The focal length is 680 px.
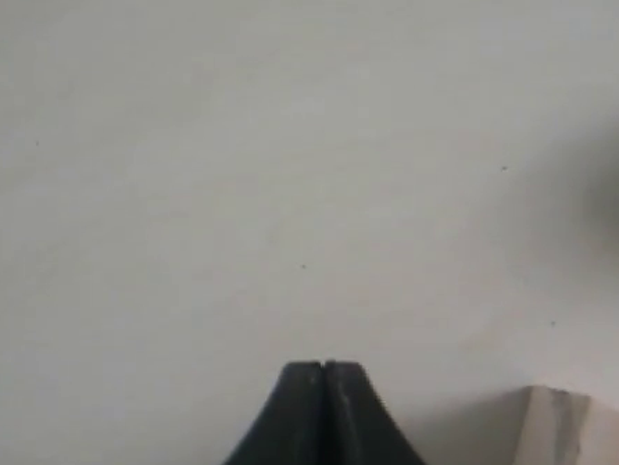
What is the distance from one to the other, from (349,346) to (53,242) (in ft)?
0.348

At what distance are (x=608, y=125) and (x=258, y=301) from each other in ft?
0.393

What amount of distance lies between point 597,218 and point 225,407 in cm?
12.5

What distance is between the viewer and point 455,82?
0.218 m

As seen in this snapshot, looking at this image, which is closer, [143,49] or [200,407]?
[200,407]

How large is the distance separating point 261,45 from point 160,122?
0.143 ft

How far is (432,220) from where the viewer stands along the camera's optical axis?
0.690ft

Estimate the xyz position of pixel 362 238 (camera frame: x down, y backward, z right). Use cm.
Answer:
(0.2, -21.3, 1.7)

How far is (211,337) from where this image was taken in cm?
21.6

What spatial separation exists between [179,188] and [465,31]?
10.7cm

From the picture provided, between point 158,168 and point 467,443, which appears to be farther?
point 158,168

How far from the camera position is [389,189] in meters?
0.215

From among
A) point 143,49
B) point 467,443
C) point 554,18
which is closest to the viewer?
point 467,443

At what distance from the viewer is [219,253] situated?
0.221 meters

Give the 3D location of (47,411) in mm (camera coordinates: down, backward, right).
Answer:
(57, -221, -83)

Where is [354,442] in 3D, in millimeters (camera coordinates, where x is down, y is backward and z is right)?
(27, -88, 6)

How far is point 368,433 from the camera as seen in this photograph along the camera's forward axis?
0.297ft

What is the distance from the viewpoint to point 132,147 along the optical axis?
234mm

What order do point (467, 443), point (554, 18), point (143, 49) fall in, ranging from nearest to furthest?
point (467, 443)
point (554, 18)
point (143, 49)

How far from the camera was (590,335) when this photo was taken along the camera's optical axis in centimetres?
19.5

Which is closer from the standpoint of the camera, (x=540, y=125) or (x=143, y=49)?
(x=540, y=125)

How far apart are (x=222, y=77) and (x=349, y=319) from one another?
0.307 ft

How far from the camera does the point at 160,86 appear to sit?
0.238m
